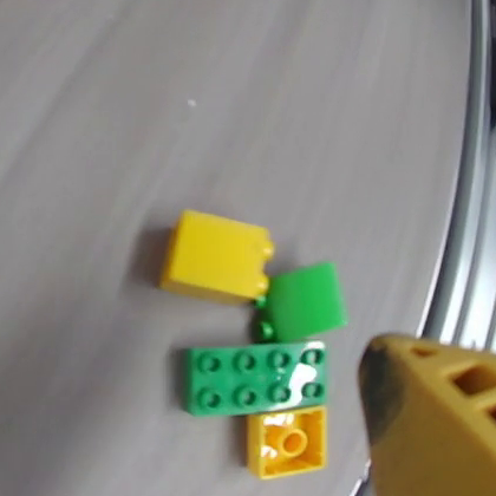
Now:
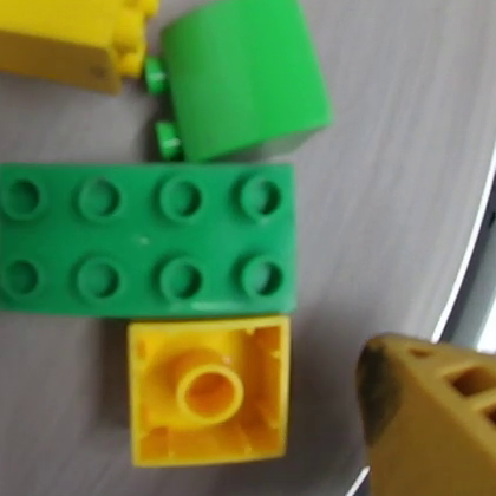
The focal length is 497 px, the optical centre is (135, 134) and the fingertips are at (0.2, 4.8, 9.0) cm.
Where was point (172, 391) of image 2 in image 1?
[276, 442]
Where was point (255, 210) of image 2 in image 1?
[312, 362]
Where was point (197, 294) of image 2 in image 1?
[289, 399]
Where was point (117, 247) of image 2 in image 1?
[253, 381]
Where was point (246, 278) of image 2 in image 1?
[308, 390]
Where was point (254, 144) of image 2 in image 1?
[310, 334]
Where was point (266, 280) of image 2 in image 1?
[315, 390]
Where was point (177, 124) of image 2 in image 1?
[273, 323]
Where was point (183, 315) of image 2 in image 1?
[281, 409]
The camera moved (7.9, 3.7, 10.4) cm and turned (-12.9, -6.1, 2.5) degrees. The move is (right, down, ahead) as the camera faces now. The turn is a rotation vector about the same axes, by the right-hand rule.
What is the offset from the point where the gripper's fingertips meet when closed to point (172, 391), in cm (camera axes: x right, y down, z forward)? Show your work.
Match in image 1: (276, 442)
Lens distortion: too large to triangulate
Depth by eye ≈ 9.0 cm
Right of the camera ≈ 0.7 cm
Down from the camera ≈ 5.2 cm
Offset = (right, down, depth) - fingertips = (0.7, 5.2, 9.0) - (0.2, 4.8, 9.0) = (0.5, 0.4, 0.0) cm
Between the fingers? yes
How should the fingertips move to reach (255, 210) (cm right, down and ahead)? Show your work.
Match in image 1: (312, 362)
Lens distortion: too large to triangulate
Depth by eye ≈ 9.3 cm
Right of the camera = (x - centre x) · depth / focal length = (255 - 135) · 9.3 / 497 = 2.2 cm
Down from the camera = (y - centre y) · depth / focal length = (210 - 134) · 9.3 / 497 = 1.4 cm
Offset = (right, down, depth) - fingertips = (2.2, 1.4, 9.3) - (0.2, 4.8, 9.0) = (2.0, -3.4, 0.3) cm
Between the fingers? no
